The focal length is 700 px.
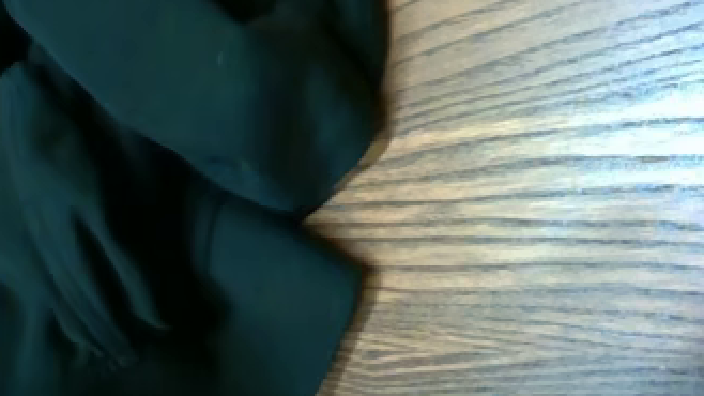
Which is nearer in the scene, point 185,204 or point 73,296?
point 73,296

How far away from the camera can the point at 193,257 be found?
0.256 metres

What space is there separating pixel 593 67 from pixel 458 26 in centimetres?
4.3

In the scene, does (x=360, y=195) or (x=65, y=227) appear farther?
(x=360, y=195)

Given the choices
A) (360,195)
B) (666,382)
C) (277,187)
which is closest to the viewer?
(666,382)

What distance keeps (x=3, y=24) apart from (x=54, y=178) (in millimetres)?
76

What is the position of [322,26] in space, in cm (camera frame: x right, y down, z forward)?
(-1.0, -5.4, 22.0)

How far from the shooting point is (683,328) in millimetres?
203

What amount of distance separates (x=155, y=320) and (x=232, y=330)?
0.107ft

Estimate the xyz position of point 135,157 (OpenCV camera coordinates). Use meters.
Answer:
(-0.076, -0.014, 0.235)

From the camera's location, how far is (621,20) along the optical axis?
0.671 feet

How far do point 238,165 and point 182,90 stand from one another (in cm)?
2.9

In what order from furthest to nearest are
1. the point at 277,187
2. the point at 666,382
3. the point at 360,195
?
1. the point at 360,195
2. the point at 277,187
3. the point at 666,382

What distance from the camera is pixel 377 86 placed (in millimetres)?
242

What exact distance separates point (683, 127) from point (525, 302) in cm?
6.6

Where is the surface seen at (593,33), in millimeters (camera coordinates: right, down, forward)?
(66, -46, 209)

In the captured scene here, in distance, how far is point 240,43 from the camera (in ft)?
0.640

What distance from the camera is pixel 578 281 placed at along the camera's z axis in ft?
0.708

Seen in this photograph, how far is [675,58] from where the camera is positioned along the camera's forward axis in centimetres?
19.9

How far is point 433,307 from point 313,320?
1.63 inches

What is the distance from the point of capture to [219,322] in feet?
0.844

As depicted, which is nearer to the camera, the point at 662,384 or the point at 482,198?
the point at 662,384

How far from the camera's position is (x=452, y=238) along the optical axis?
9.24 inches
